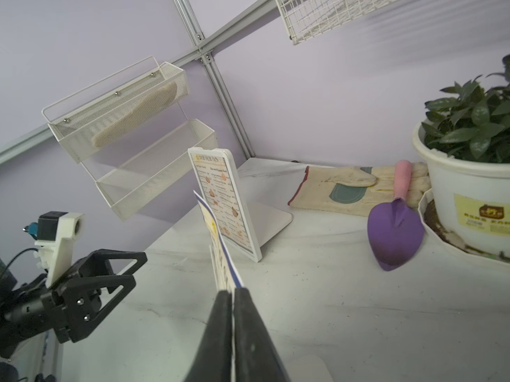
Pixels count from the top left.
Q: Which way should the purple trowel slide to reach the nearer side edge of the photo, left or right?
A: Right.
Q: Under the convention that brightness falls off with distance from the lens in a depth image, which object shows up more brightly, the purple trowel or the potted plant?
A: The potted plant.
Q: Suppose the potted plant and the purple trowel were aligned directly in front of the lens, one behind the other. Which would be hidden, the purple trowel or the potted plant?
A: The purple trowel.
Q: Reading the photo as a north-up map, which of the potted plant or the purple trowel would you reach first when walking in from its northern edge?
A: The potted plant.
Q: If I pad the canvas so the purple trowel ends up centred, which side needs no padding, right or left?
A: Left.
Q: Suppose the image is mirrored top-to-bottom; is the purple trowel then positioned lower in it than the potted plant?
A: No.
